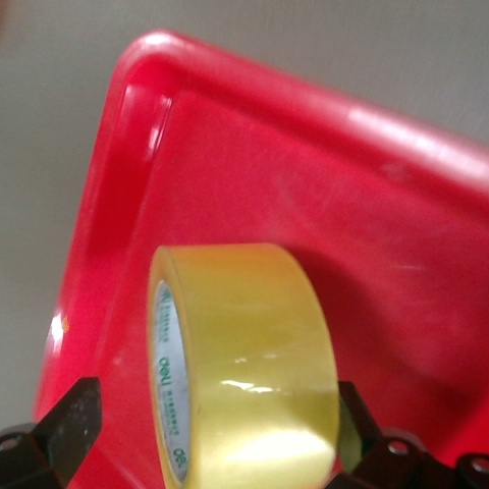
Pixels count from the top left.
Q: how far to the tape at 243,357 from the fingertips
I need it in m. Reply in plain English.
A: The Euclidean distance from the gripper fingertips to the tape at 243,357 is 0.047 m.
